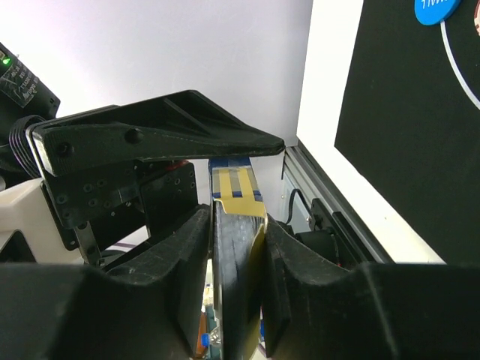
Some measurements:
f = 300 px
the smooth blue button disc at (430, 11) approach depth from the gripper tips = 7.9in
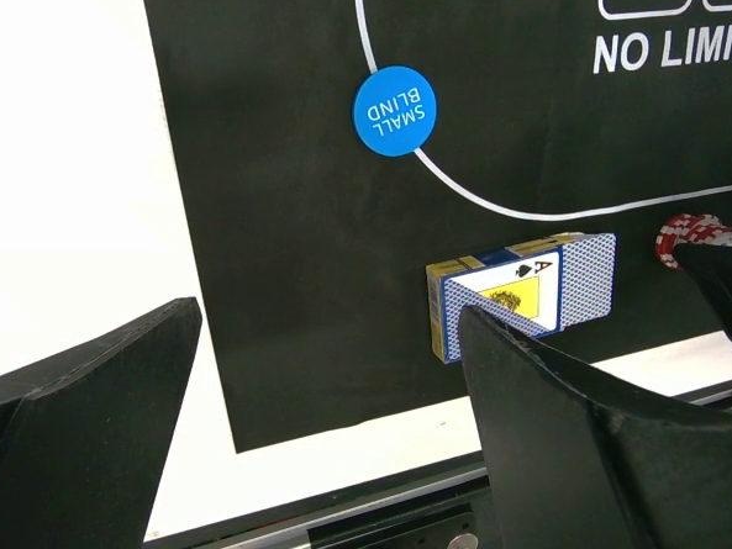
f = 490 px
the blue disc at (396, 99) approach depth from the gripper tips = 6.5in
